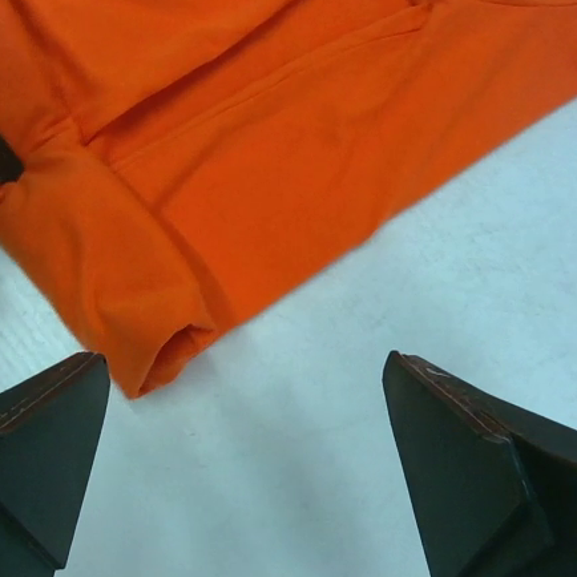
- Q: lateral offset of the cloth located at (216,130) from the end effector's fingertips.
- Left 1.2cm
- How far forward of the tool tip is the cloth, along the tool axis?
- 14.1cm
